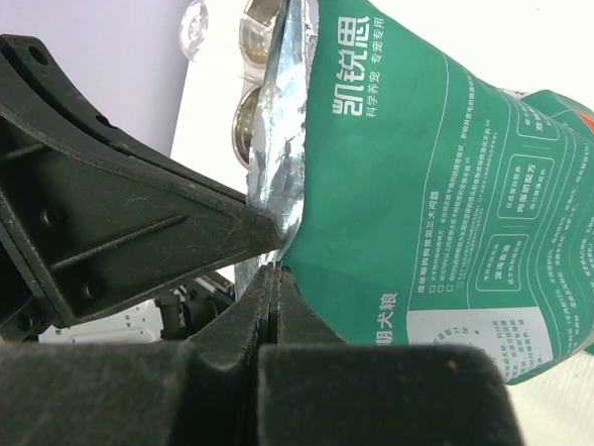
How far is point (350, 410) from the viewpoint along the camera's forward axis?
0.100 feet

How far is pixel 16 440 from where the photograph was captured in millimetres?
29

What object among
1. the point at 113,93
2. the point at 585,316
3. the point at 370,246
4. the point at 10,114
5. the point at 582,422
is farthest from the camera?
the point at 113,93

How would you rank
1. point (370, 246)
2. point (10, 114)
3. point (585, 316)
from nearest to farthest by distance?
point (10, 114)
point (370, 246)
point (585, 316)

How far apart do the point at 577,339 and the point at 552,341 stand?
0.79 inches

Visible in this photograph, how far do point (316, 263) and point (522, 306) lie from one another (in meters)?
0.109

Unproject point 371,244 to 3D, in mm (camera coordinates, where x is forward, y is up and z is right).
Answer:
(161, -9, 30)

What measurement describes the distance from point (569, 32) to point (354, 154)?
0.363 metres

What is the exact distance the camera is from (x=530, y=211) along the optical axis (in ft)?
0.599

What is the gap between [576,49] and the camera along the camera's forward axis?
1.220 ft

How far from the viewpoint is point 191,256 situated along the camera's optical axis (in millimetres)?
146

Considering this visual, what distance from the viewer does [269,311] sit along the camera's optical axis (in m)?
0.099

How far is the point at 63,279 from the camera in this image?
5.36 inches

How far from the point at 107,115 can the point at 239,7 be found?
1.076 ft

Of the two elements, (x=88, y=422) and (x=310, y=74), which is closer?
(x=88, y=422)

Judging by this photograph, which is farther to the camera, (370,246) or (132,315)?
(132,315)

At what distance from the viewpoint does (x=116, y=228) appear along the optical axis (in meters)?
0.139

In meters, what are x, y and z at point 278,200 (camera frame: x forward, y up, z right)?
(0.141, 0.008, -0.006)

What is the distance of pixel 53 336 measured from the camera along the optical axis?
0.444 m

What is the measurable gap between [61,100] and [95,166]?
31 mm

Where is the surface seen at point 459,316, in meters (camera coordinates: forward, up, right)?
(0.179, -0.042, 0.073)

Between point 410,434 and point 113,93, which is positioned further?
point 113,93

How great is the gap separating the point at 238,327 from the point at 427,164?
4.25 inches
